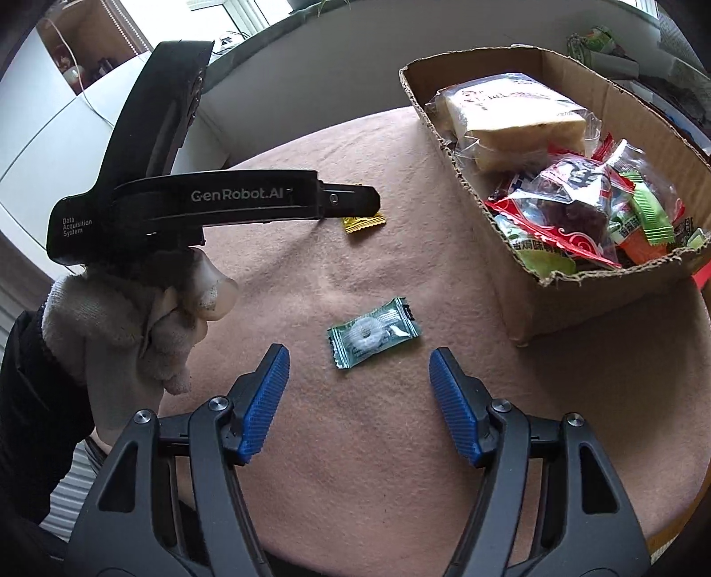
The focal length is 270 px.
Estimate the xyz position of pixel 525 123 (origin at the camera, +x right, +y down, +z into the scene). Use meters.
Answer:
(0.092, -0.086, 0.110)

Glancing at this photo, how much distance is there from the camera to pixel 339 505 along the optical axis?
10.1cm

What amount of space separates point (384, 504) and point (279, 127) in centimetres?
87.6

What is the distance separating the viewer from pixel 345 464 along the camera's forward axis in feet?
0.369

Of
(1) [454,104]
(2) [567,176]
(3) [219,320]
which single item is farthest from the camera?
(3) [219,320]

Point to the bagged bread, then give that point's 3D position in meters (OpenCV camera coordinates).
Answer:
(516, 116), at (0.092, -0.095, 0.117)

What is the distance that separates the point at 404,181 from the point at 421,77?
12.6cm

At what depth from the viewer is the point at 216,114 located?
663 millimetres

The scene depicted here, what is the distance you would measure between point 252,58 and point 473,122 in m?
0.725

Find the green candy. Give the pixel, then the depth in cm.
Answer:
(373, 333), 14.0 cm

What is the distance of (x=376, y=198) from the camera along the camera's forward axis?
6.24 inches

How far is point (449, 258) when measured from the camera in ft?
0.502

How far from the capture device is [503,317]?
122 mm

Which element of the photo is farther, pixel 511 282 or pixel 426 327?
pixel 426 327

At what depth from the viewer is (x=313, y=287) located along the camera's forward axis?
18.0cm

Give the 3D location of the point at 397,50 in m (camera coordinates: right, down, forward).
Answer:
(0.100, -0.566, 0.492)

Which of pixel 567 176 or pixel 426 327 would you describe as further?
pixel 426 327

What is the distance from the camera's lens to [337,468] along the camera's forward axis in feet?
0.369

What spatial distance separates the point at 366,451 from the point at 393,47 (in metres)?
0.757
